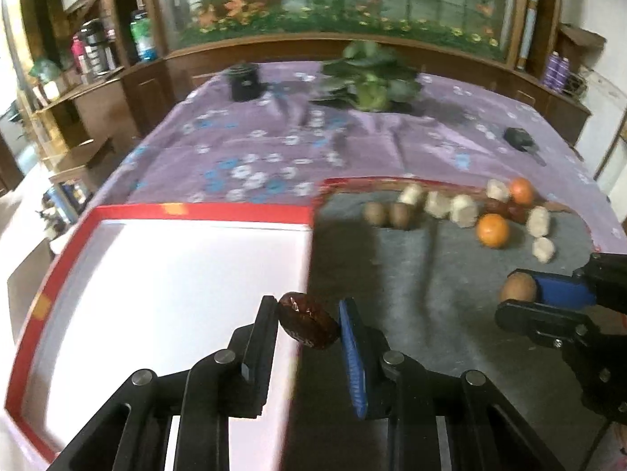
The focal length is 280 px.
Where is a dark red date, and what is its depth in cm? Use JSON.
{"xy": [306, 326], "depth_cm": 11.2}
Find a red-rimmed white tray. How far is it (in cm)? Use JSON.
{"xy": [202, 214], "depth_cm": 24.5}
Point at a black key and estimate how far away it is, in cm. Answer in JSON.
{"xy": [521, 139], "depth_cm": 34.3}
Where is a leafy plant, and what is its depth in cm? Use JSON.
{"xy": [368, 83], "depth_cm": 36.3}
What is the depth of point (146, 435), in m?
0.046
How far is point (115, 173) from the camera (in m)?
0.321
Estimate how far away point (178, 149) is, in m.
0.358
